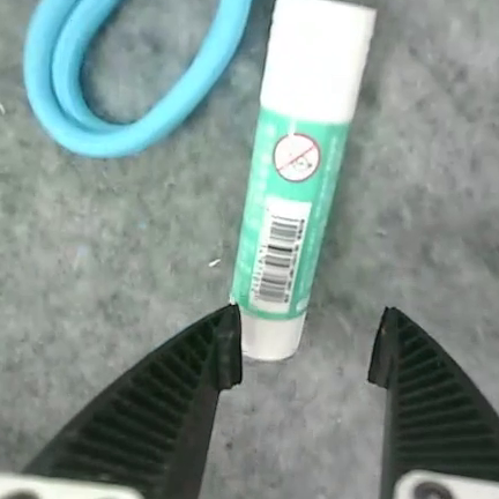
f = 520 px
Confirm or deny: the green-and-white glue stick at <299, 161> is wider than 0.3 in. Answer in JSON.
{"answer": true}

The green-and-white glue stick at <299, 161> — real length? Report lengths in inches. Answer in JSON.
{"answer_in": 3.3}

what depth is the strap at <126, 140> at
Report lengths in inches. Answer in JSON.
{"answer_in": 4.8}

